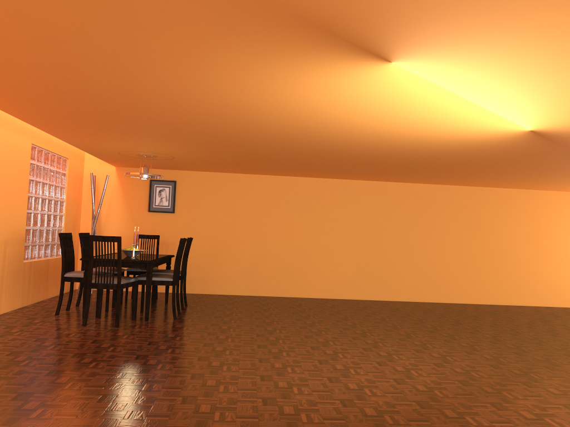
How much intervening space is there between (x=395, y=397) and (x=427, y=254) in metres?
4.63

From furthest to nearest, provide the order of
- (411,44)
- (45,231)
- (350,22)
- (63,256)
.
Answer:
(45,231)
(63,256)
(411,44)
(350,22)

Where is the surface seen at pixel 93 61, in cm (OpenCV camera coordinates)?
(-97, -77, 249)

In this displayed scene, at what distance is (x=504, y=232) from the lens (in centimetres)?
726

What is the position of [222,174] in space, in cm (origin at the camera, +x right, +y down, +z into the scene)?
(-88, -55, 698)

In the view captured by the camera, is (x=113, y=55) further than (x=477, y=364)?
No

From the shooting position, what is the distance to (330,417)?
242cm

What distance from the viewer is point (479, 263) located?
7210mm

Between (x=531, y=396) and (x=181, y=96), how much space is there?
9.10 ft

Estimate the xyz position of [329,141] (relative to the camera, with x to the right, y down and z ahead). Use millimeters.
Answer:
(391, -628, 4304)

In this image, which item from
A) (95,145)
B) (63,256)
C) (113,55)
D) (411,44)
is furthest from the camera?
(95,145)

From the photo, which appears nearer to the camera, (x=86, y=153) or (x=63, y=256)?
(x=63, y=256)

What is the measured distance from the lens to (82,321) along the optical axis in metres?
4.55

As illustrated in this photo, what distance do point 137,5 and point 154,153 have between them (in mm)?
3760

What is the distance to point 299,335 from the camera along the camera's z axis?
4359mm

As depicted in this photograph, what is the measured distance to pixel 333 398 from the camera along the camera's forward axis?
271 centimetres

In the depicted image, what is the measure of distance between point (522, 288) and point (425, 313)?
7.02ft

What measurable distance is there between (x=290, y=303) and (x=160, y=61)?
172 inches

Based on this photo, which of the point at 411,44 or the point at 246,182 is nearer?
the point at 411,44

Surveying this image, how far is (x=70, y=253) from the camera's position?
16.5 ft

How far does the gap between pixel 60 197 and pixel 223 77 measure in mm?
4217

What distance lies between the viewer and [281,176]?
7.04 m

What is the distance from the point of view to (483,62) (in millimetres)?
2252
